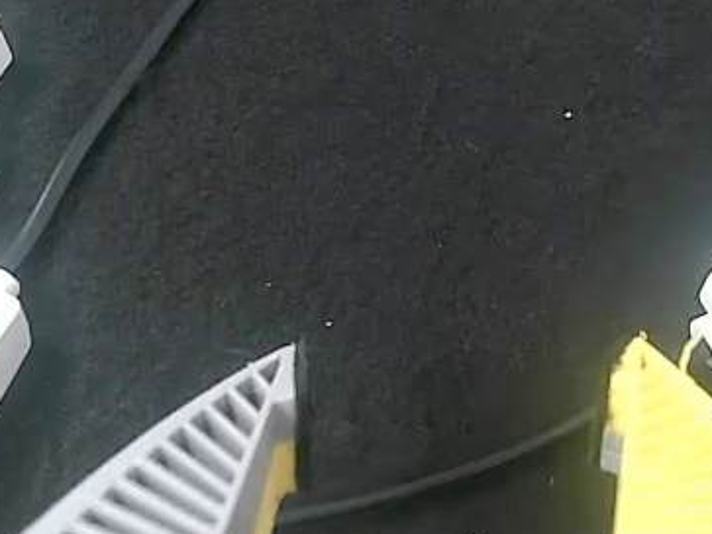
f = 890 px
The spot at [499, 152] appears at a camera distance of 22.0 cm.
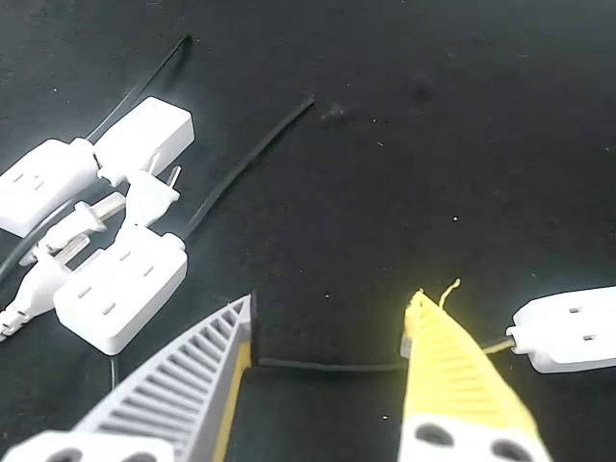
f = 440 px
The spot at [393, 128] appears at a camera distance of 26.6 cm.
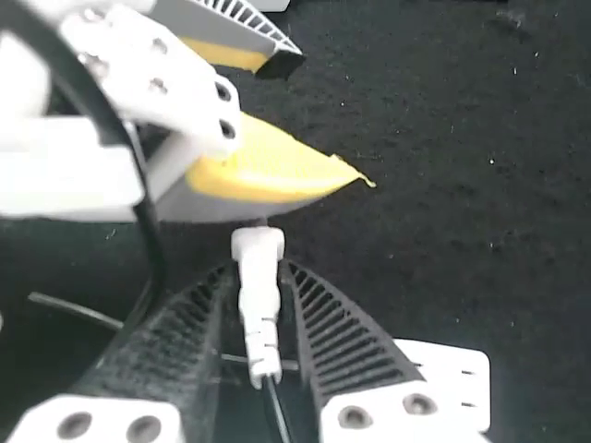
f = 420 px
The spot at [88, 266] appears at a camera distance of 18.1 cm.
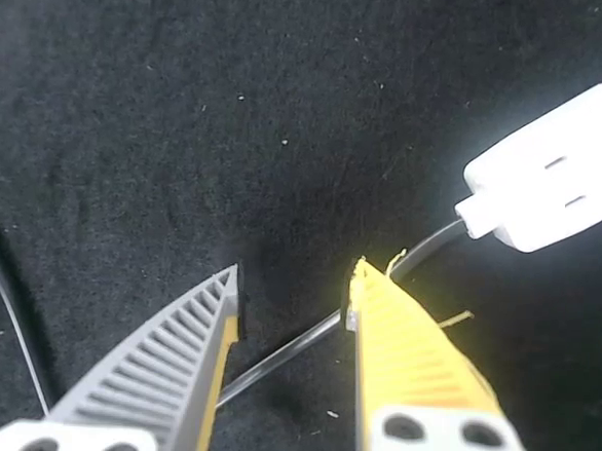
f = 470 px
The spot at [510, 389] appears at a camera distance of 15.0 cm.
